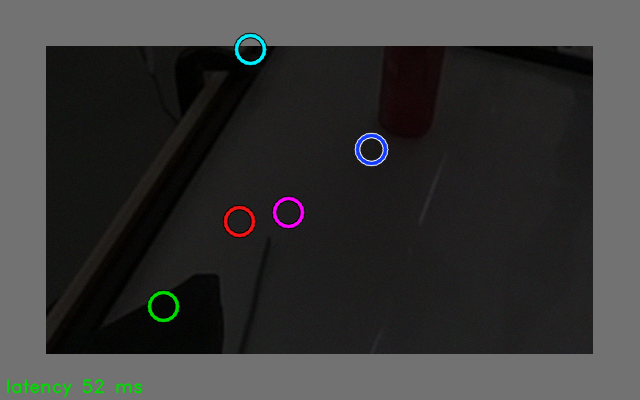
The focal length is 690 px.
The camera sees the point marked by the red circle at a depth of 0.57 m.
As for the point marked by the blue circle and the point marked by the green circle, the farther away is the point marked by the blue circle.
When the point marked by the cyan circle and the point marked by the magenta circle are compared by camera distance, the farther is the point marked by the cyan circle.
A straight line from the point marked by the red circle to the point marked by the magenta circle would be 0.04 m long.
